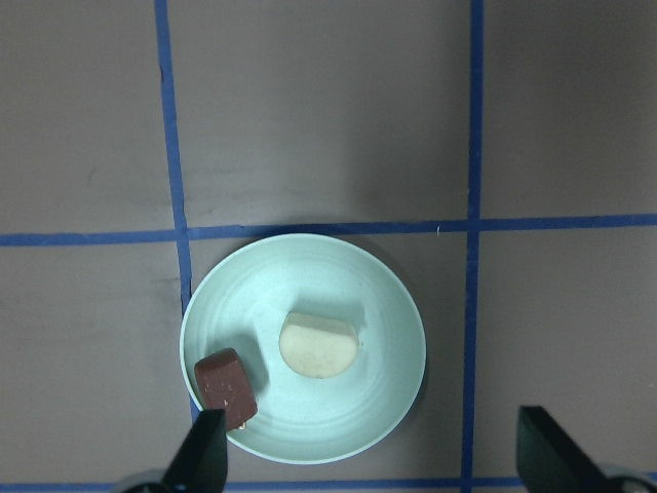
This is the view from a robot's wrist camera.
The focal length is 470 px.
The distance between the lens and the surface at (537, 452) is 13.2 centimeters.
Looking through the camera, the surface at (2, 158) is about 38.7 centimeters away.
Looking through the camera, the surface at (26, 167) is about 38.8 centimeters away.
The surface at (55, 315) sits 41.1 centimeters from the camera.
